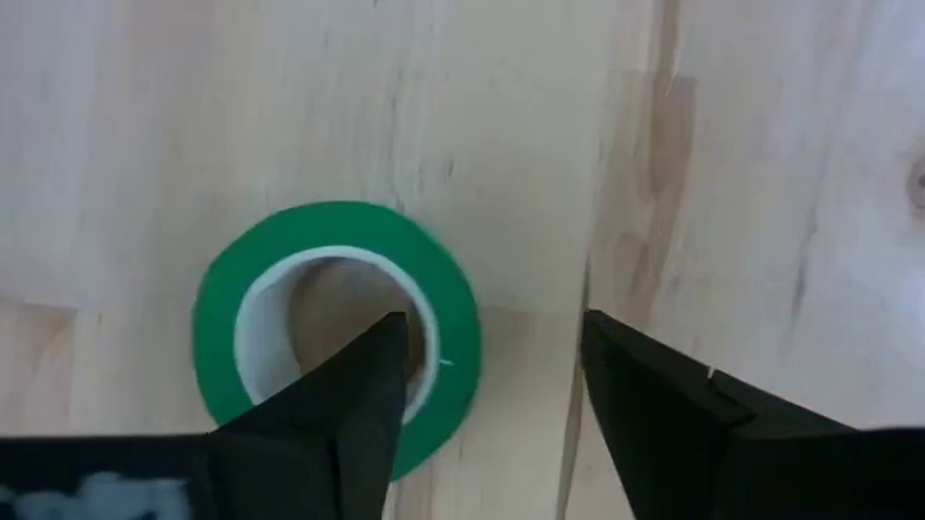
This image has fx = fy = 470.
The move that takes the tool tip to the green tape roll @ (450, 340), in its own frame, is 13 mm left, 6 mm up and 11 mm back.
